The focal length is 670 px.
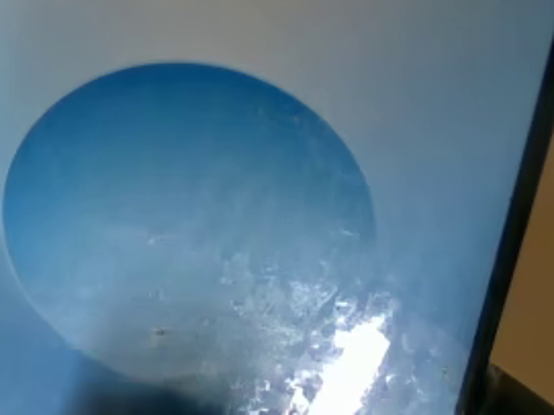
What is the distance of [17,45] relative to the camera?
62 mm

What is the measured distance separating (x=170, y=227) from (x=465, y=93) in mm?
33

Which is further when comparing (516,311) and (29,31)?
(516,311)

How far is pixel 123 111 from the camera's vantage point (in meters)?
0.066

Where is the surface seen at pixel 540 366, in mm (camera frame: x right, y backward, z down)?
(348, -947, 211)

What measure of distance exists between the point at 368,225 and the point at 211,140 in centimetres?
2.0

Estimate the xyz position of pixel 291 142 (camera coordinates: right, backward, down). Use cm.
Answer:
(0.1, -6.9, -0.7)

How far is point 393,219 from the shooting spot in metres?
0.074

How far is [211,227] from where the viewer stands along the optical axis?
7.3 centimetres

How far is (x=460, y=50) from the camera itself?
0.216 ft

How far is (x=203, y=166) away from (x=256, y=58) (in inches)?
0.50

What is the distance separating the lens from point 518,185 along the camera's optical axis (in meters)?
0.073

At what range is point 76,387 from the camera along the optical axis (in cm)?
8.1

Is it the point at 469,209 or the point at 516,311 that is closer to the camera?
the point at 469,209

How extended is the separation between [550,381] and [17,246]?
3.211ft

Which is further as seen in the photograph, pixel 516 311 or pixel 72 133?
pixel 516 311

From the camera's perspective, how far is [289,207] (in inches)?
2.84

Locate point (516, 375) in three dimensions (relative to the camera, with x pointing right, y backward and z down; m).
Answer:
(0.316, -0.948, 0.223)

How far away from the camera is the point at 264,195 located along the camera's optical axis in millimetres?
71
